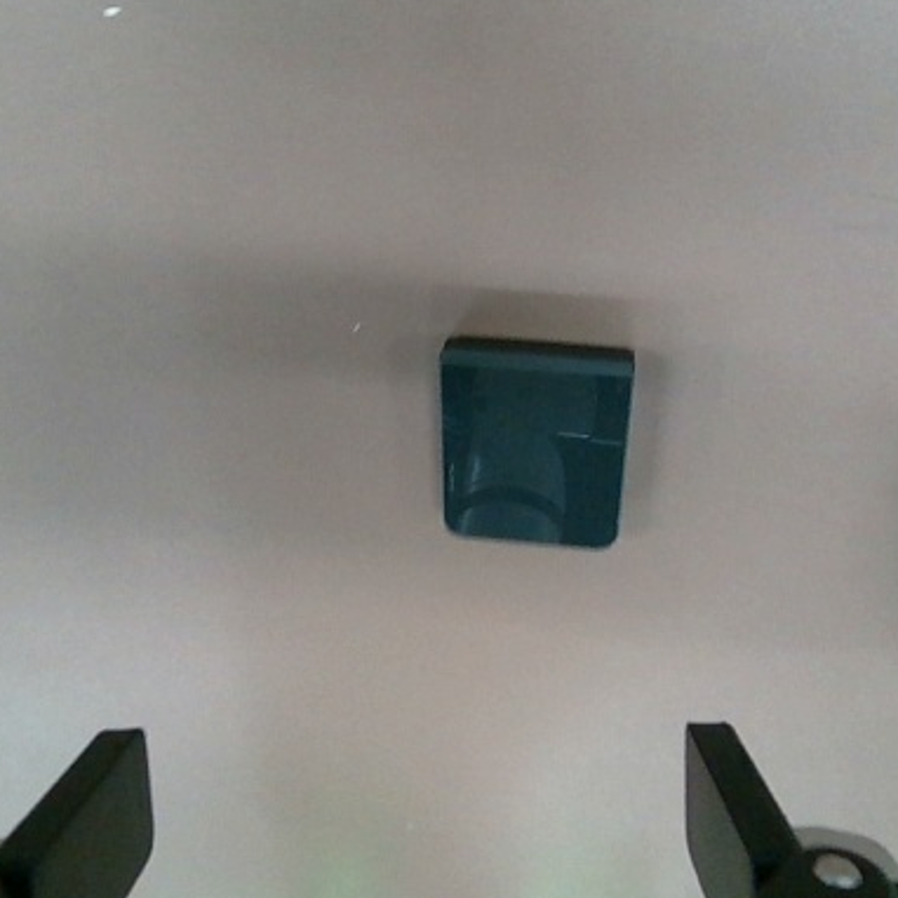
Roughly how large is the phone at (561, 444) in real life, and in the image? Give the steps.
True size ≈ 6.9 cm
Endpoints: (443, 435), (626, 450)
Apparent size = √((626 - 443)² + (450 - 435)²) = 184 px
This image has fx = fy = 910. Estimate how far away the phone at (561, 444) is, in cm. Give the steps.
Depth = focal length × true size / apparent size = 910 × 6.9 / 184 = 34.1 cm
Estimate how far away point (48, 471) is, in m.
0.407
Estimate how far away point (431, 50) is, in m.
0.293
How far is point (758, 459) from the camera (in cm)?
34.5
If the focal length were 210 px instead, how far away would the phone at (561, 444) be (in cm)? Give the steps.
Depth = focal length × true size / apparent size = 210 × 6.9 / 184 = 7.9 cm
